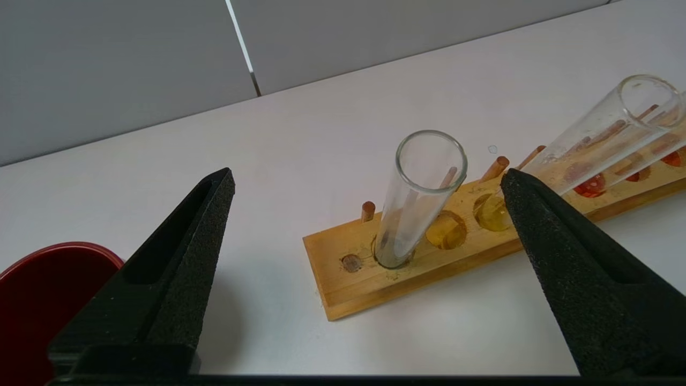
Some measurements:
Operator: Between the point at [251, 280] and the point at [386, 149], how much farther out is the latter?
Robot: About 4.8 cm
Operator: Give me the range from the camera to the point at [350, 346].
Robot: About 24.4 cm
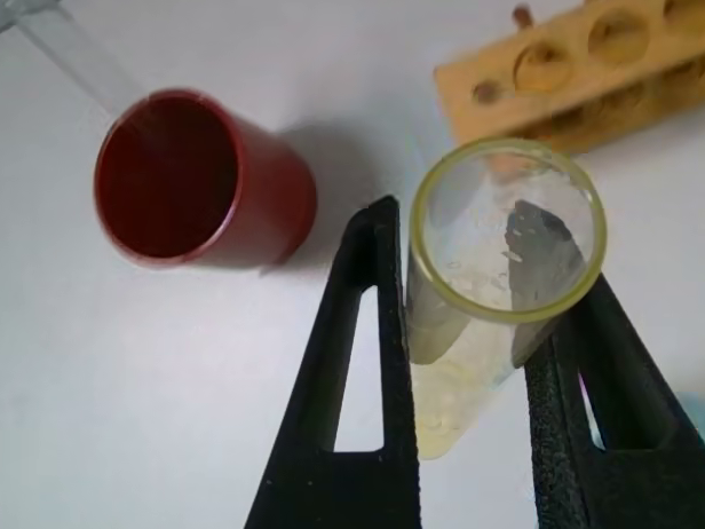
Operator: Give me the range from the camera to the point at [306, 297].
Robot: About 41.3 cm
